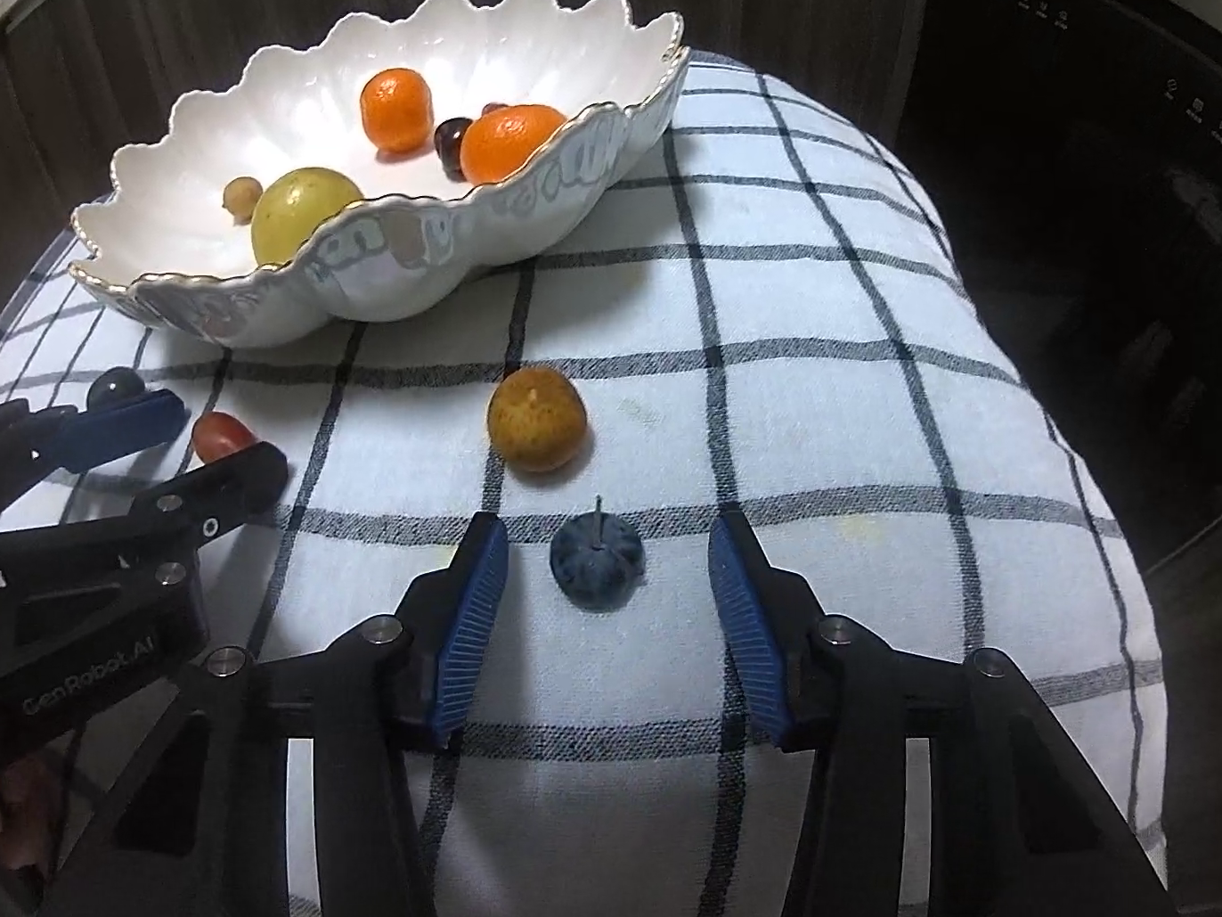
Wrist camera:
Looking at the picture, what's the actual width of the blueberry @ (598, 553)? Roughly is fine.
Answer: 22mm
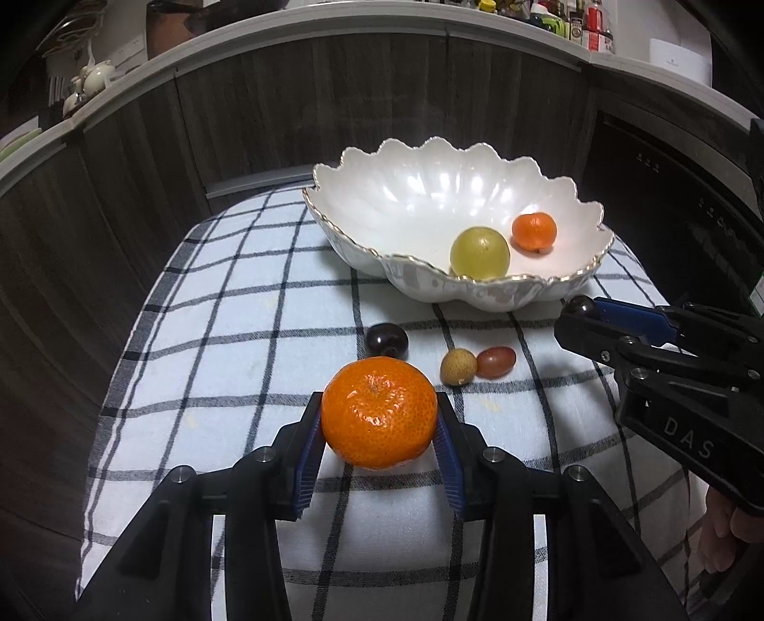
Looking at the picture, what's the actual width of the big mandarin @ (377, 404)?
A) 13mm
B) 7mm
C) 41mm
D) 23mm
Answer: C) 41mm
